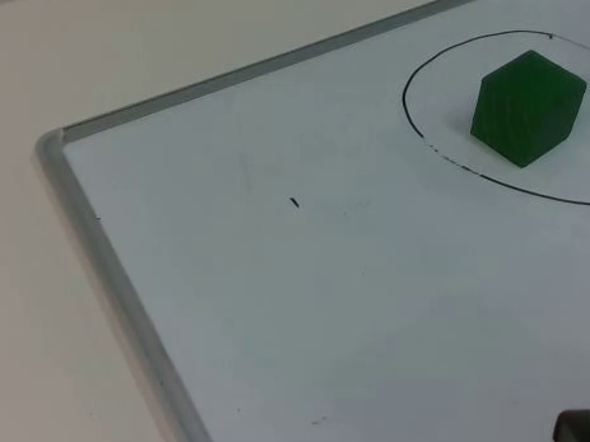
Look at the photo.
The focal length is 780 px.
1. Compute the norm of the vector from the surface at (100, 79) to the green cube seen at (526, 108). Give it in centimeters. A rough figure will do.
Around 33 cm
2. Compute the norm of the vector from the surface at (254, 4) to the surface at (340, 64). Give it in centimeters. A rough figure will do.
Around 12 cm
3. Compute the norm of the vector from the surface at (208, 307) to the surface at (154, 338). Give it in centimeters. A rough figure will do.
Around 4 cm
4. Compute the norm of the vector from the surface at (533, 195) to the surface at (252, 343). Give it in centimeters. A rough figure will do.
Around 22 cm
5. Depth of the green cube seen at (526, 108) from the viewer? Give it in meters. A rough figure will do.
Around 0.51 m
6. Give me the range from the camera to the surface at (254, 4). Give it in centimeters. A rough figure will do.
Around 70 cm
